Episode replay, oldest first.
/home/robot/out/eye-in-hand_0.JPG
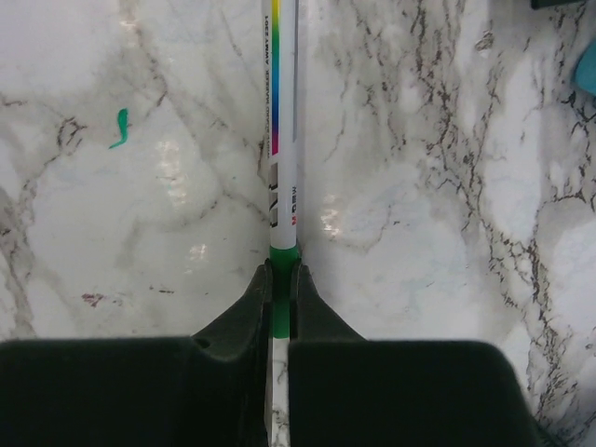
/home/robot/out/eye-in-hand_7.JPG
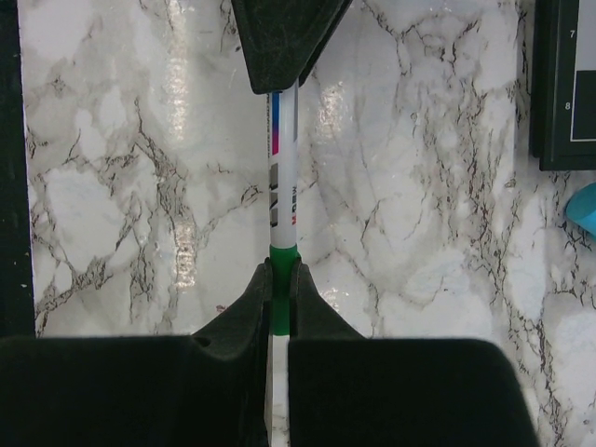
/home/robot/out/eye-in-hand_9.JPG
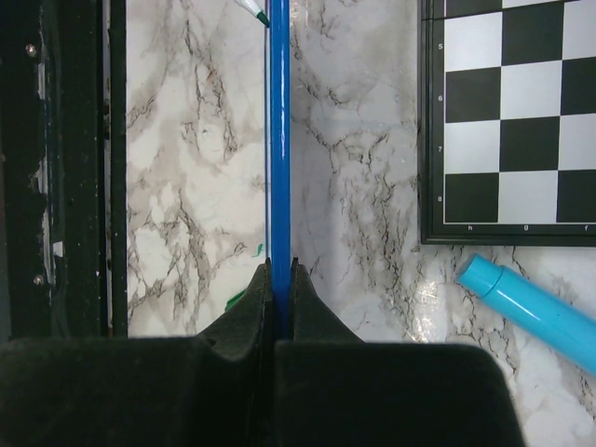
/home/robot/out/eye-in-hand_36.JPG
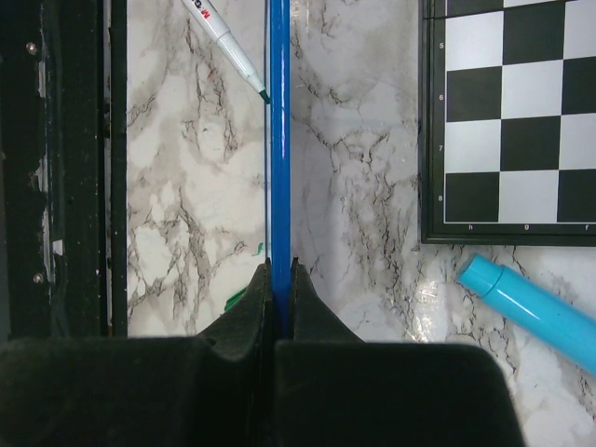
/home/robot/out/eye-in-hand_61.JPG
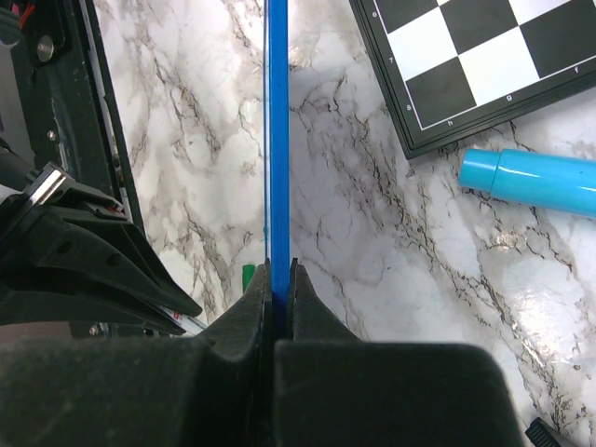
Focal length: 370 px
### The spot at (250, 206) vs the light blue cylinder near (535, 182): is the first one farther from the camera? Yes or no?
yes

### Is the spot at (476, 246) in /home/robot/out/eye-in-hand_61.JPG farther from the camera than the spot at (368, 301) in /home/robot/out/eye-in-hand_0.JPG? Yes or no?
yes

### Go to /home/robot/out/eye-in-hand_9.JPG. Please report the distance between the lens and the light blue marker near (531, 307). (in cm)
24.3

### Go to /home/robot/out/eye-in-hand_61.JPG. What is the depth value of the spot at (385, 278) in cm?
28.1

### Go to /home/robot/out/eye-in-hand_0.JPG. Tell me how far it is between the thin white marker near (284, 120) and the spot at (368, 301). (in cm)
9.0

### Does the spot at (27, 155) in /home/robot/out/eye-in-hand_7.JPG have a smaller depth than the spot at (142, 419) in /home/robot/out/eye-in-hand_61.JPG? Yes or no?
no

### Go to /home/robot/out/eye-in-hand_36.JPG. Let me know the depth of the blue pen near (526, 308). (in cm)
24.4

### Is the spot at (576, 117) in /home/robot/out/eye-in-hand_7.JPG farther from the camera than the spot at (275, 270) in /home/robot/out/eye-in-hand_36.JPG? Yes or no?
yes

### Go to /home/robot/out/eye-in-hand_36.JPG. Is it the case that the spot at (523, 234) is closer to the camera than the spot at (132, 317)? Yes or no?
yes

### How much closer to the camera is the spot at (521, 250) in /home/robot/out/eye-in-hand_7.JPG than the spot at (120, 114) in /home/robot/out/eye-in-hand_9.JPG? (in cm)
13.8

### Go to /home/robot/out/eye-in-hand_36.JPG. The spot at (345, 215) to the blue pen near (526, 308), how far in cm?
14.4

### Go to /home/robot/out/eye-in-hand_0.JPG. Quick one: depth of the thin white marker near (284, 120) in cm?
12.1

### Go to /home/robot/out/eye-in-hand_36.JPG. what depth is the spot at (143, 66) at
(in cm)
34.3

